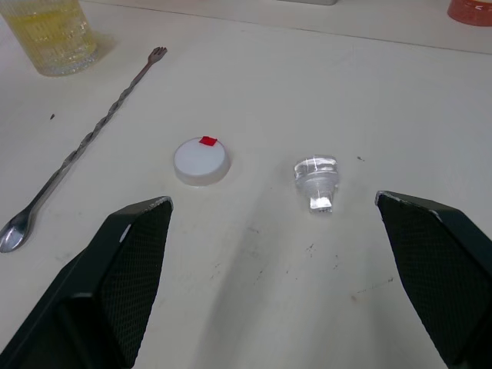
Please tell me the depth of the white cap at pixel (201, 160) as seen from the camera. 20.9 centimetres
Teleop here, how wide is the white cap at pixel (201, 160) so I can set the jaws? 3.7 centimetres
